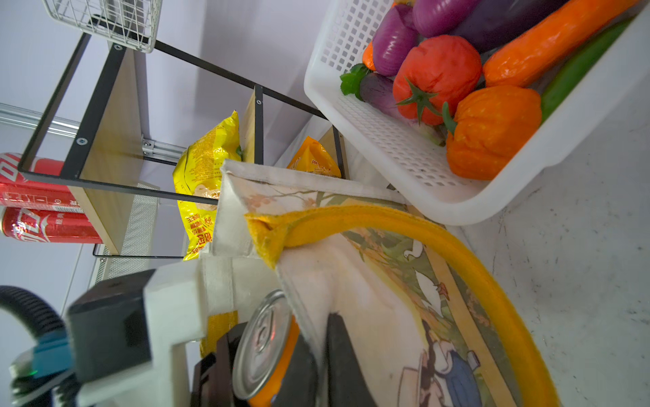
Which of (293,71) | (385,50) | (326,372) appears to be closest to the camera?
(326,372)

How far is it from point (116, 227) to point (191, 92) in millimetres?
330

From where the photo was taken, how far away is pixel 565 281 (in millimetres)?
172

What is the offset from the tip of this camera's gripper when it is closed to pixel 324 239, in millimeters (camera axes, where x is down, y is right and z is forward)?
(-31, 3, 19)

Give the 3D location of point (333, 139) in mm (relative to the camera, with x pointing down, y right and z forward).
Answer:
(-106, 24, 453)

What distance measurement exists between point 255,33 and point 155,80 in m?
0.26

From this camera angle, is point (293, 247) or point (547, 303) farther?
point (547, 303)

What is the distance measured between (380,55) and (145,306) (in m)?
0.33

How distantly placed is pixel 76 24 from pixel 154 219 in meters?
0.40

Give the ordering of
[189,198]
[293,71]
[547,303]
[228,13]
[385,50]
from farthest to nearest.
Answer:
[293,71]
[228,13]
[385,50]
[189,198]
[547,303]

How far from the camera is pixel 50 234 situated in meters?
0.34

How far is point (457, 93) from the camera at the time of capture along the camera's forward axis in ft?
0.68

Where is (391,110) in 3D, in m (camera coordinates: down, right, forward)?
(-0.105, 0.092, 0.295)

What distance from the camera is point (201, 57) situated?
0.46 meters

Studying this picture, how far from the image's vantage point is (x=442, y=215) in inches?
6.07

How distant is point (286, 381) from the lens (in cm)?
6.3

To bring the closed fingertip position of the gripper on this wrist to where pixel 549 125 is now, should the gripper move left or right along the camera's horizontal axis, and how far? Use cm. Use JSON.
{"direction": "right", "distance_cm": 11.6}

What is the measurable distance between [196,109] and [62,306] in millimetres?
497

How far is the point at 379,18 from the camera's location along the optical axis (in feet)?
1.15

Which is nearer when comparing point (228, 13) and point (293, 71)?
point (228, 13)

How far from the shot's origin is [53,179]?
197 millimetres

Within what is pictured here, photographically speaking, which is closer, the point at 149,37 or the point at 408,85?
the point at 408,85

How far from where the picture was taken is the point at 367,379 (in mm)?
84

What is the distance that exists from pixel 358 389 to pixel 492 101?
196 mm

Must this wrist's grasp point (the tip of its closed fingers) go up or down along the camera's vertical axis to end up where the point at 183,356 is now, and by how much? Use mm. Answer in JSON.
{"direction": "down", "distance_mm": 22}

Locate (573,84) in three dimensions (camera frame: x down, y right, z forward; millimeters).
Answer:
(-78, 187, 168)

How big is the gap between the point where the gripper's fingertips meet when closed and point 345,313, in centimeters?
1.3
